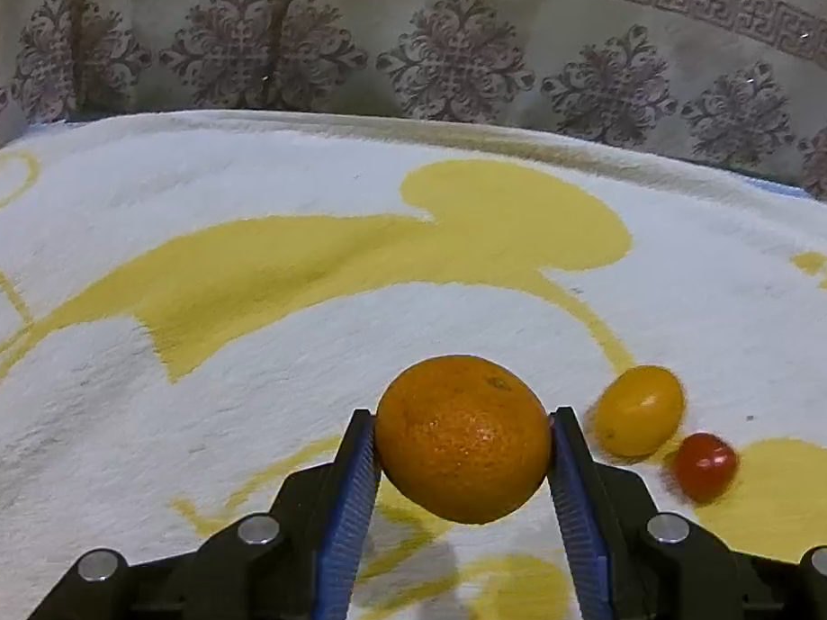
To grasp the orange at (461, 434), what opening width is needed?
(a) 22 mm
(b) 37 mm
(c) 64 mm
(d) 109 mm
Answer: b
closest to cam between the red tomato at (705, 466) and the orange at (461, 434)?
(a) the red tomato
(b) the orange
Answer: b
